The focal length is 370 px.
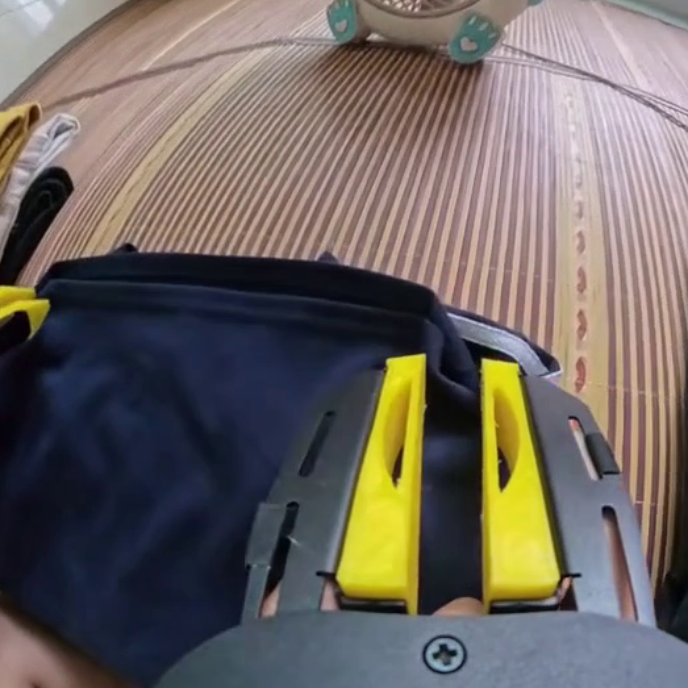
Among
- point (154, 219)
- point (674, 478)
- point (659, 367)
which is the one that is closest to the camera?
point (674, 478)

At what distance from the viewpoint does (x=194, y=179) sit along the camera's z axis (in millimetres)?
363

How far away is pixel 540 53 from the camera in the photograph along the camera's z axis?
413 mm

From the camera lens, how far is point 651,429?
0.182 metres

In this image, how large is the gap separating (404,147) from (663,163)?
29.2cm

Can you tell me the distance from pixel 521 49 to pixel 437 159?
344 millimetres

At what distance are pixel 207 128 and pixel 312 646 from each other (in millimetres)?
496

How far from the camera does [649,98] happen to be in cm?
33.8

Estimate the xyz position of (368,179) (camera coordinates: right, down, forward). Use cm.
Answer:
(1.6, -14.9, 32.1)

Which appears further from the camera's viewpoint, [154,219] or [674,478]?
[154,219]

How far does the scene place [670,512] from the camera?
156mm

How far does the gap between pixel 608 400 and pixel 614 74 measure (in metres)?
0.545

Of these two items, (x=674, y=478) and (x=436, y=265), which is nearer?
(x=674, y=478)

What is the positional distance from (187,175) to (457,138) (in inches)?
11.05

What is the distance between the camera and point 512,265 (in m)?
0.257

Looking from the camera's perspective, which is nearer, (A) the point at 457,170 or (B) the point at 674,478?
(B) the point at 674,478

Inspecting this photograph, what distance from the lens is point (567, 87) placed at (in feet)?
1.182

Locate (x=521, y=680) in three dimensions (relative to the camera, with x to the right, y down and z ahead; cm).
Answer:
(2.0, 4.7, 3.3)

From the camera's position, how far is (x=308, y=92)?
0.405 m

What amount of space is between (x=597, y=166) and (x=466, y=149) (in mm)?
138

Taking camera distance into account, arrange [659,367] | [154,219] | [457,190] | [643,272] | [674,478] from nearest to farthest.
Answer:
[674,478], [659,367], [643,272], [457,190], [154,219]

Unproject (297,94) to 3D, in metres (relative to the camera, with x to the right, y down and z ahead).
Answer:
(-0.075, -0.303, 0.408)

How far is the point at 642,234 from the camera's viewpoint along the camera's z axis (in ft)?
0.797
